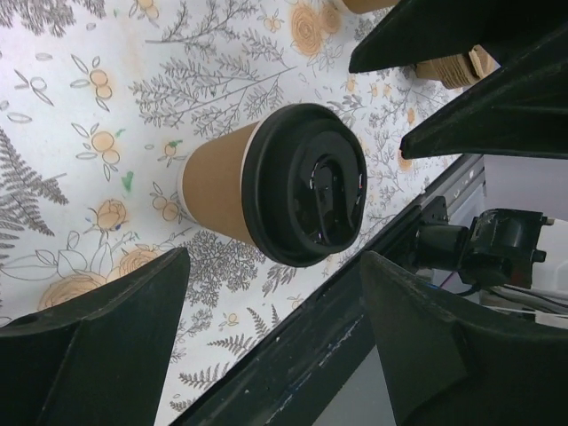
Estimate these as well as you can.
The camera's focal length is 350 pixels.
> Find the depth of the black lid seen at (311, 184). Measure in cm.
about 17.1 cm
> Estimate how far from the lens the spot at (259, 109) is. Measure in cm.
about 28.7 cm
> Let me know the depth of the spot at (402, 117). Measure in cm.
about 44.8 cm
> Could you estimate how far the cup seen at (223, 186) is from the camera in cm?
about 18.3 cm
